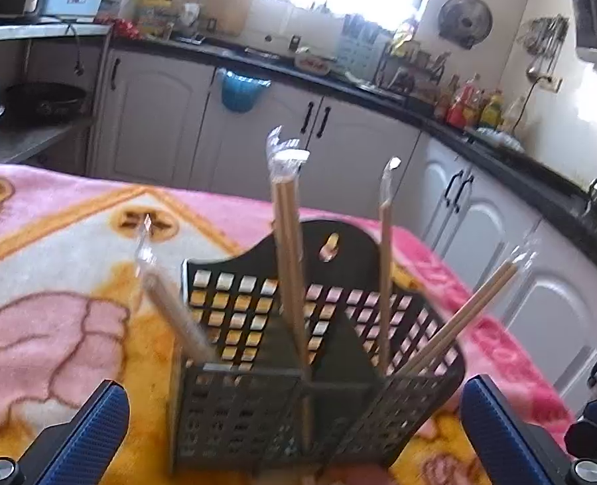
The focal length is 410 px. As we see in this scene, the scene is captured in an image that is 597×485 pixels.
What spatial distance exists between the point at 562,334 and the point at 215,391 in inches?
28.92

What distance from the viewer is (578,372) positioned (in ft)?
1.943

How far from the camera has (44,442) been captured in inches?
2.78

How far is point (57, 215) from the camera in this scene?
1.476 ft

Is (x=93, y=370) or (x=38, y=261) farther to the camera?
(x=38, y=261)

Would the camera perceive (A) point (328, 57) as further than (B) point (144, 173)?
Yes

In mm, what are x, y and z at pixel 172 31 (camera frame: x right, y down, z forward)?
(-545, -940, 1575)

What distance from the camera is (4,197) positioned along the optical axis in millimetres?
441

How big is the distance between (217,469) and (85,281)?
230mm

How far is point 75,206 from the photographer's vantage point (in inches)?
18.81

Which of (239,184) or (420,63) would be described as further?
(420,63)

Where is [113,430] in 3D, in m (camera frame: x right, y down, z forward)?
(-0.050, 0.050, 0.093)

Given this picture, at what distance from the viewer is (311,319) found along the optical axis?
0.274m

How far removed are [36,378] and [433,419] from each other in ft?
1.124

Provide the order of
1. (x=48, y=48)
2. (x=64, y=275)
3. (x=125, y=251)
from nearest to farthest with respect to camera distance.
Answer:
(x=64, y=275), (x=125, y=251), (x=48, y=48)

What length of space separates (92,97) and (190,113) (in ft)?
1.289

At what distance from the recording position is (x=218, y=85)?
1405 millimetres

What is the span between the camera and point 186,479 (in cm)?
22.5

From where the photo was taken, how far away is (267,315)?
0.259 m

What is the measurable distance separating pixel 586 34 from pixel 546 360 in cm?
134.4

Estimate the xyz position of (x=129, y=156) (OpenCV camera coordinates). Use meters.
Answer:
(-0.665, -0.349, 1.508)

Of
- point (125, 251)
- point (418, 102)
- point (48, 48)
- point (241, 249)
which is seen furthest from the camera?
point (418, 102)

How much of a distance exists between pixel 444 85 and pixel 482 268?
1.249m
